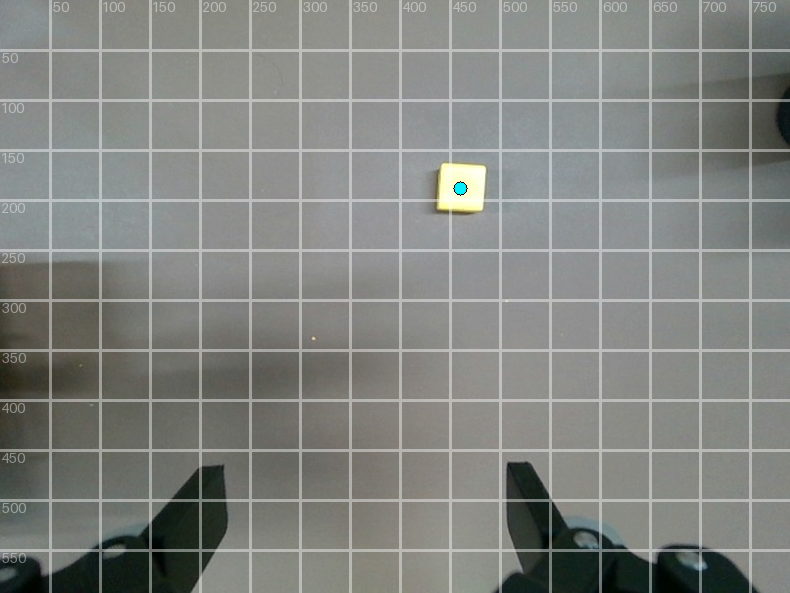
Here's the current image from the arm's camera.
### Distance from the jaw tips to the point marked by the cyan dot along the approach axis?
38.6 cm

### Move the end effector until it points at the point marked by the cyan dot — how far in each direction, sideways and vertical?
right by 8.5 cm / up by 13.8 cm

